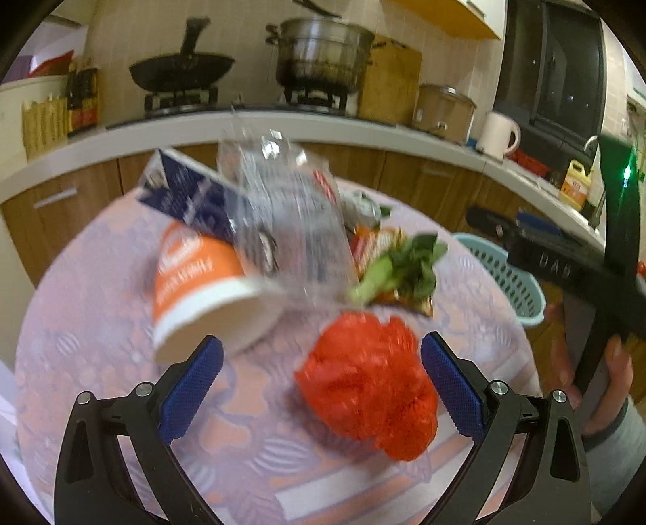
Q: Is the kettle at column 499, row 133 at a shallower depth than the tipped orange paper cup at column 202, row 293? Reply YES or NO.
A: NO
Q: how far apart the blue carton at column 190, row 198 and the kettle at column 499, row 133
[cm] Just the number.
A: 125.3
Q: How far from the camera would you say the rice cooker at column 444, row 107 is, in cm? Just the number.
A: 76.9
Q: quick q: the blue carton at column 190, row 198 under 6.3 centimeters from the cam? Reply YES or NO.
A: NO
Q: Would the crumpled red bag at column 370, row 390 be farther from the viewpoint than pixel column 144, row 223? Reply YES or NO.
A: NO
